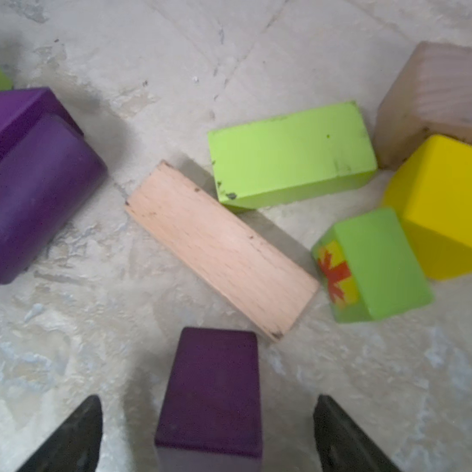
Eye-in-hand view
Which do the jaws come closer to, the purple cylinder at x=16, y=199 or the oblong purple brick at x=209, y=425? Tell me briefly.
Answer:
My pick is the oblong purple brick.
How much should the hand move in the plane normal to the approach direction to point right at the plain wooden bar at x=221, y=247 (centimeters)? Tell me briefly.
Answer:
The gripper should go 0.4 cm right and 4.3 cm up.
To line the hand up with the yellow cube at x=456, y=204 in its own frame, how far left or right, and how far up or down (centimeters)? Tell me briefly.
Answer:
Move 7.3 cm right and 6.2 cm up.
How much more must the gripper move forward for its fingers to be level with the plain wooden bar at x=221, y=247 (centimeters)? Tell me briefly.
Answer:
Looks like 3.2 cm.
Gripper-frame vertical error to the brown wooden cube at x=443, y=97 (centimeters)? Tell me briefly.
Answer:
Just 8.9 cm up.
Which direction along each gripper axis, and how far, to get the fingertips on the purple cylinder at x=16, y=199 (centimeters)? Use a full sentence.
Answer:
Move the gripper 6.9 cm left, 5.8 cm up and 3.7 cm forward.
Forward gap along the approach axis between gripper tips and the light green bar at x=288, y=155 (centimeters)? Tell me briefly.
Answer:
5.2 cm in the pointing direction.
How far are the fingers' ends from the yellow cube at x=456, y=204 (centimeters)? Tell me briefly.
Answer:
The fingertips are 9.8 cm from the yellow cube at x=456, y=204.
